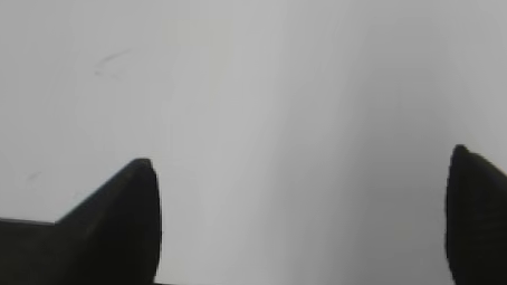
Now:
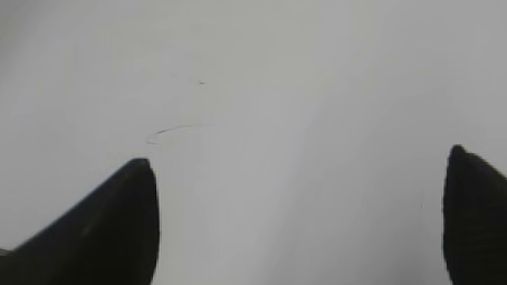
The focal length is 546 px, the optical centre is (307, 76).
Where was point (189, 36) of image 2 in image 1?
out of view
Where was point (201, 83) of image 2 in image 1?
[148, 1]
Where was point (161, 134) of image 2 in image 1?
[112, 66]
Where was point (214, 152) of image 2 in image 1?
[174, 79]
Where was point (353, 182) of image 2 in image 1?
[328, 93]
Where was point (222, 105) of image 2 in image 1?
[175, 24]
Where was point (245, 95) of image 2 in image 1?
[199, 9]
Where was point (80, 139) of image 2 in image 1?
[25, 82]
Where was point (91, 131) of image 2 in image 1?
[34, 72]
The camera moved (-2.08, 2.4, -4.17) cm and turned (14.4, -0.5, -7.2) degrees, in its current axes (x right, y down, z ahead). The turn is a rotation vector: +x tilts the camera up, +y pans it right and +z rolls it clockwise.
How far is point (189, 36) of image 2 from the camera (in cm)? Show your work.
Match in image 1: out of view, so can't triangulate
Estimated depth ≈ 42.3 cm
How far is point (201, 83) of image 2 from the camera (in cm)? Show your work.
Match in image 1: (148, 1)
Lens distortion: small
With the camera's turn undone = (148, 1) rotated by (-14.4, 0.5, 7.2) degrees = (156, 120)
Disparity in x = 156 - 201 = -45 px
Pixels from centre = 156 - 307 = -151 px
Depth = (focal length · move right - pixels from centre · move ahead) / disparity = (546 · (-2.08) - (-151) · (-4.17)) / (-45) = (-1135.68 - 629.67) / (-45) = -1765.35 / (-45) = 39.2 cm
